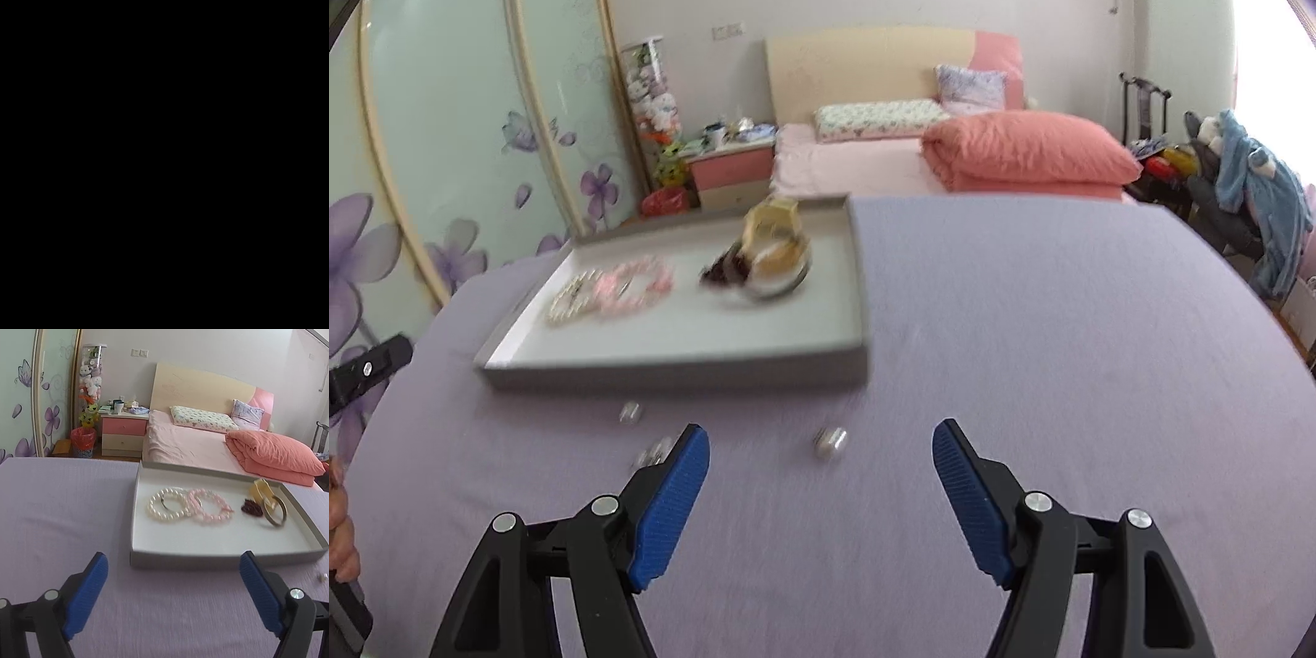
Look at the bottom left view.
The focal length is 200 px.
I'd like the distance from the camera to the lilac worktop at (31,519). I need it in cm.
24.4cm

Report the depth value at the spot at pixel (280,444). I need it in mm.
1162mm

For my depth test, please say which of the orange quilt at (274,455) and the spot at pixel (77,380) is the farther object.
the spot at pixel (77,380)

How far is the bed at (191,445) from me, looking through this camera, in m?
1.393m

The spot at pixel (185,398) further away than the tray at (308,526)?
yes

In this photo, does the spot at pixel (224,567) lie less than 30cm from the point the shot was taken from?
yes

